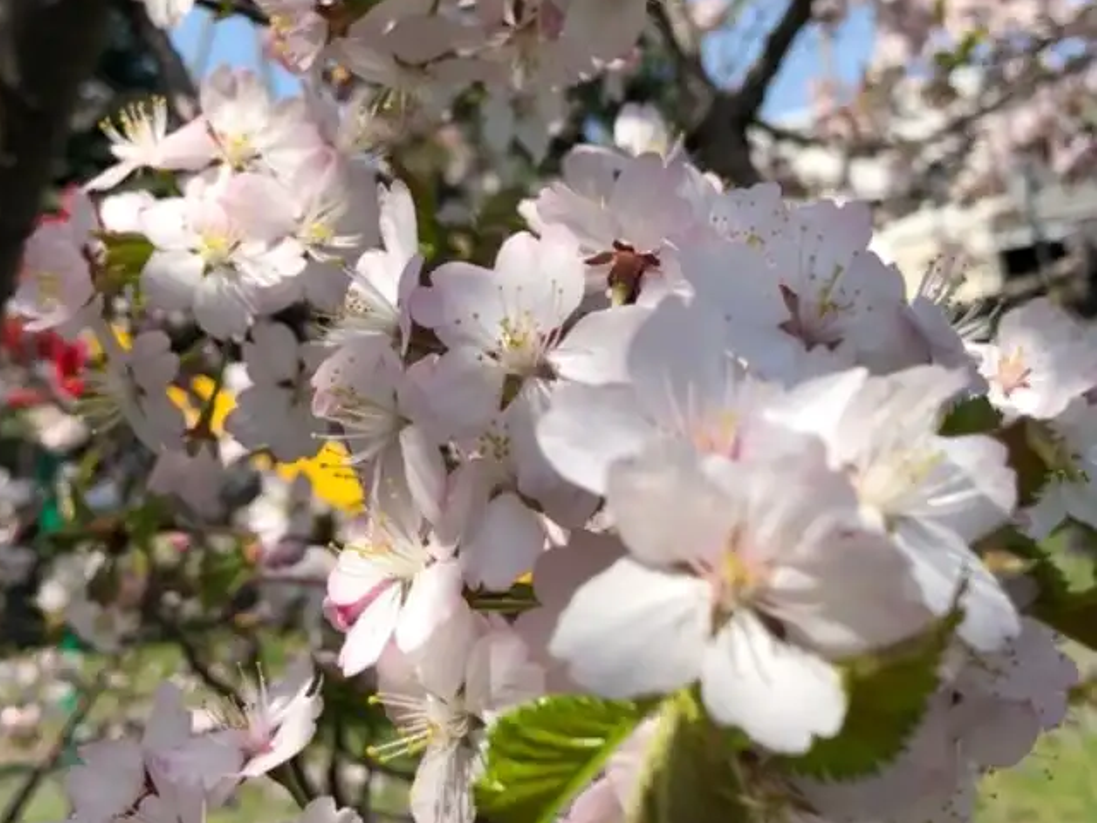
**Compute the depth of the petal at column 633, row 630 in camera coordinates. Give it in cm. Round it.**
about 26 centimetres

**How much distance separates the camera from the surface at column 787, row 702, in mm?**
about 252 millimetres

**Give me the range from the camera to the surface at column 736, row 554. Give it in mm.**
about 262 millimetres

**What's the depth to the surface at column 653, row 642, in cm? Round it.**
about 26 centimetres

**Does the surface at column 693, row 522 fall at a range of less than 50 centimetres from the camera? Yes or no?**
yes

